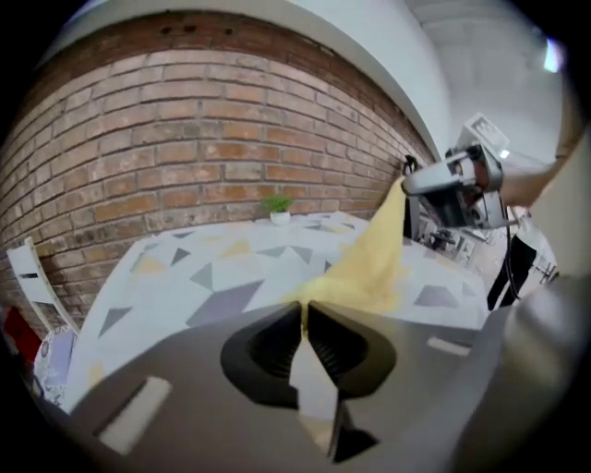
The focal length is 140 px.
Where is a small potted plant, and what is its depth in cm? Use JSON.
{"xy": [278, 204], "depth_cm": 39.4}
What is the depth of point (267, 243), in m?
0.324
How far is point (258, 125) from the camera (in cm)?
33.7
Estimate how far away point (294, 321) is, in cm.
9.9
